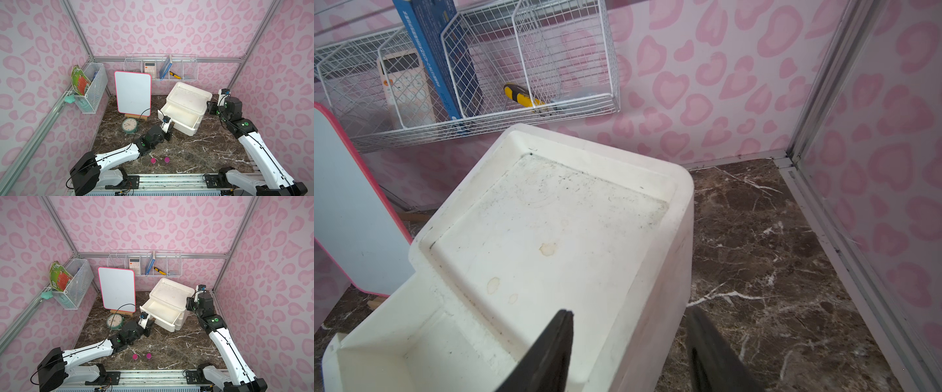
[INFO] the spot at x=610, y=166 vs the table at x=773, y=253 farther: the table at x=773, y=253
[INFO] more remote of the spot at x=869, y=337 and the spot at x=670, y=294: the spot at x=869, y=337
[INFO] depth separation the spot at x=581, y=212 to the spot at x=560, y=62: 18.8cm
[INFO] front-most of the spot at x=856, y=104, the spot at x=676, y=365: the spot at x=676, y=365
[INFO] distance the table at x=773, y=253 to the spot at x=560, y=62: 52.5cm
